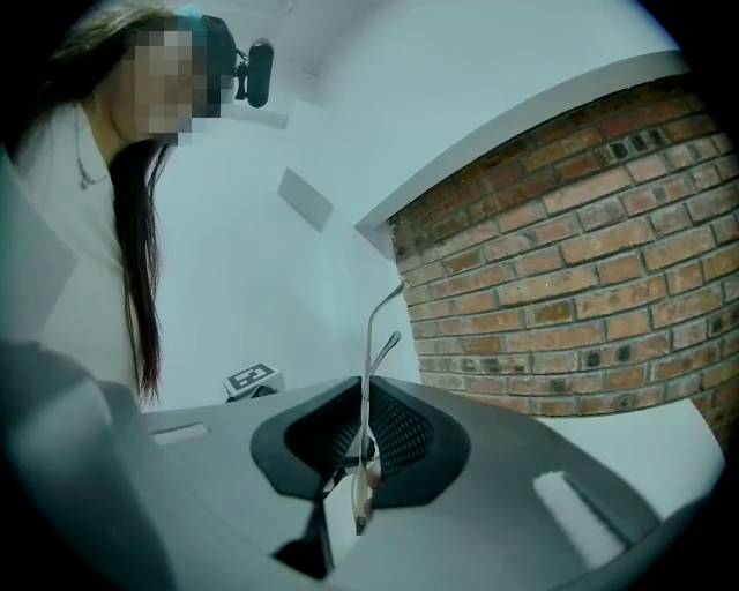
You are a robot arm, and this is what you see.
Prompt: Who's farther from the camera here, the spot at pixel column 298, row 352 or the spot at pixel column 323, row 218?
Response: the spot at pixel column 323, row 218

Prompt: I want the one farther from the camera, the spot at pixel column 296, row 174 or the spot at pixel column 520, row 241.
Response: the spot at pixel column 296, row 174

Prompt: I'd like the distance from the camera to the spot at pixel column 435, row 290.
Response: 53.4 cm

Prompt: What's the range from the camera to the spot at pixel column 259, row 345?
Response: 45.5 cm

